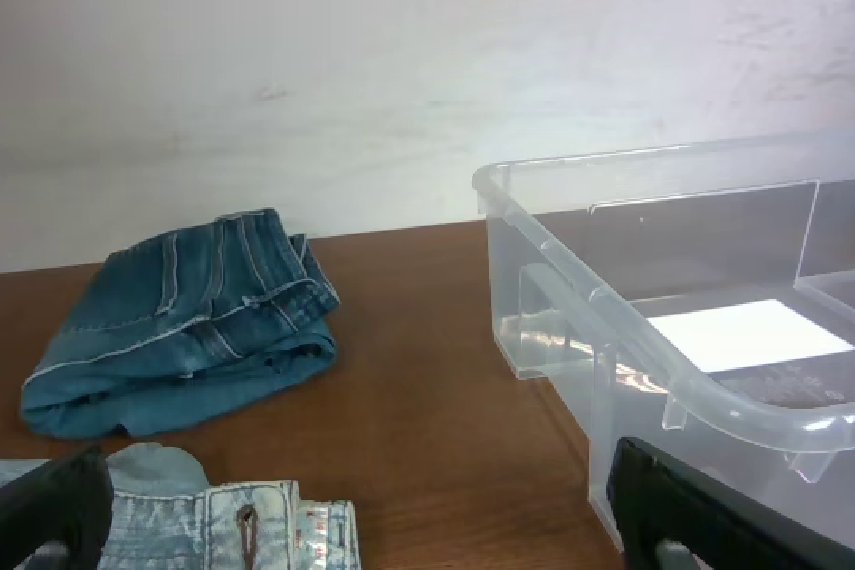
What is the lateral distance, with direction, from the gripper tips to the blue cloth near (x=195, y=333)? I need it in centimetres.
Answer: 12.2 cm to the left
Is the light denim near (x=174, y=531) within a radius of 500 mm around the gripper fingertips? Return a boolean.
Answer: true
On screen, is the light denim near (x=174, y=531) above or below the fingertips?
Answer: below
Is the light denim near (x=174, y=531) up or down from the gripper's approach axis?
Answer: down
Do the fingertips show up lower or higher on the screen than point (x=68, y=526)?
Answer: higher
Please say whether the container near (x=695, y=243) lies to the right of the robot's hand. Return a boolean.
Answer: true
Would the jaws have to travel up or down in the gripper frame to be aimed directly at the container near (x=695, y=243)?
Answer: down
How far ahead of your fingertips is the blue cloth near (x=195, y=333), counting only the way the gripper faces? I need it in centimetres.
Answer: approximately 24.7 cm
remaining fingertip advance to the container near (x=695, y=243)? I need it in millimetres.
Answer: approximately 329 mm
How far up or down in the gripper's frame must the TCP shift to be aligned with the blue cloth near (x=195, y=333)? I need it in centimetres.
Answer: 12.2 cm down
